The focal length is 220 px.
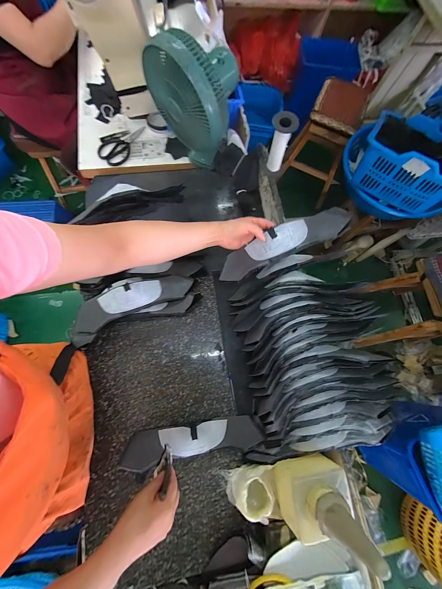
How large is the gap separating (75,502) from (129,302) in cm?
39.6

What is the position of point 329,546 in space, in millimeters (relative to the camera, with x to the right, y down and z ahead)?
(213, 497, 440)

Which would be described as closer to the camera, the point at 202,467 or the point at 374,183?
the point at 202,467

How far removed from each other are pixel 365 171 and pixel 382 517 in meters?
1.629

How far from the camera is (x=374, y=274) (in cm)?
148.4

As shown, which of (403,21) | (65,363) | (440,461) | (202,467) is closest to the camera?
(65,363)

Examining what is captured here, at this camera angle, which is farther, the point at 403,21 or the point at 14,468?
the point at 403,21

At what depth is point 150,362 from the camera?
1.819ft

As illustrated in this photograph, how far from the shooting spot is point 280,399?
1.616ft

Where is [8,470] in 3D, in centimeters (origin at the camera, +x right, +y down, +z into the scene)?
(-17.6, 14.6, 18.5)

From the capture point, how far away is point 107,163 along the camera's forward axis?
72.9 cm

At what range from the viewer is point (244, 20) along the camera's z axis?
1.269 m

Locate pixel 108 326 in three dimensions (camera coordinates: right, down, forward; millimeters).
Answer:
(-287, 83, 570)

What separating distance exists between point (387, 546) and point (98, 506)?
137.4 centimetres

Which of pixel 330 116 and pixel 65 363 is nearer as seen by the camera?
pixel 65 363

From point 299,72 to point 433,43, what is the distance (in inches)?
25.30

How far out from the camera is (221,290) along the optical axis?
640 mm

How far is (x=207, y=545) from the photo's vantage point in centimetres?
45.9

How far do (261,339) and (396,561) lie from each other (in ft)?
4.735

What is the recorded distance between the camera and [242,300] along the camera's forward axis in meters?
0.569

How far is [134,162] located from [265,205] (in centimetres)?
45.7

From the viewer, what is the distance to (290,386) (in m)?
0.481

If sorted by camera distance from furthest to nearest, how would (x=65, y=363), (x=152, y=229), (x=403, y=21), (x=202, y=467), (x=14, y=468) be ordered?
1. (x=403, y=21)
2. (x=202, y=467)
3. (x=65, y=363)
4. (x=152, y=229)
5. (x=14, y=468)
